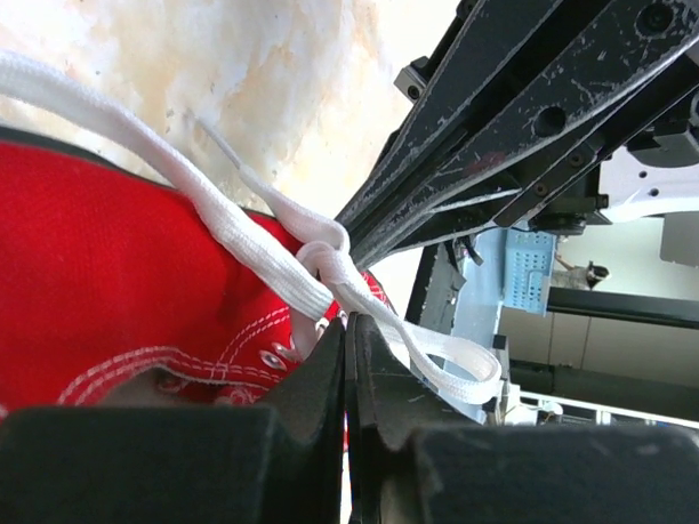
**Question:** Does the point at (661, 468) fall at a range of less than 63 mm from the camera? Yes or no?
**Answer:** Yes.

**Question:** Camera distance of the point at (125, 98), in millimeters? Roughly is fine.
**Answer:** 130 mm.

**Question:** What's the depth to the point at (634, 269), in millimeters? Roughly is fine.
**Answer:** 4321 mm.

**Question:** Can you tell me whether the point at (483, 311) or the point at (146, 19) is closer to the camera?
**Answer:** The point at (146, 19).

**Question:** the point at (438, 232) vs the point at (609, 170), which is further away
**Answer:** The point at (609, 170).

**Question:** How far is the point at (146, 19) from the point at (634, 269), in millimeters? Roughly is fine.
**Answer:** 4920 mm.

